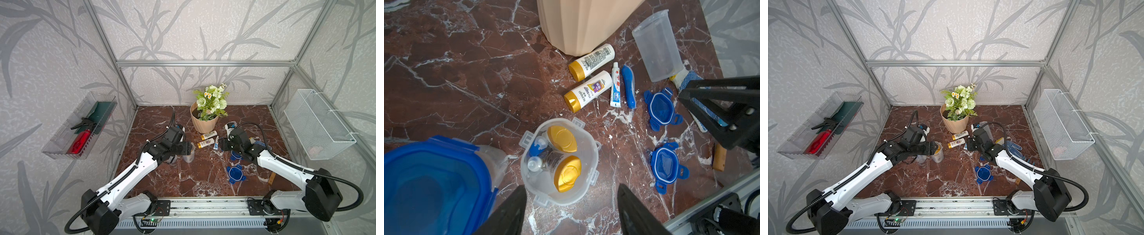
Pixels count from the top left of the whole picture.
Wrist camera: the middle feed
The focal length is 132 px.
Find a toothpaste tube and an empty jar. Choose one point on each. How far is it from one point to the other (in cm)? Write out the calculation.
Toothpaste tube: at (616, 87), depth ≈ 32.0 cm
Empty jar: at (656, 44), depth ≈ 32.2 cm
Difference in the image plane ≈ 14.1 cm
Depth difference = 32.2 − 32.0 = 0.2 cm
Total distance = √(difference in the image plane² + depth difference²) = √(14.1² + 0.2²) = 14.1 cm
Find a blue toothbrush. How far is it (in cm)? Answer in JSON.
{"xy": [629, 87], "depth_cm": 33.2}
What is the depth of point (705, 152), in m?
0.396
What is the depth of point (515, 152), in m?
0.250
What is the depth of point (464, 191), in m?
0.103
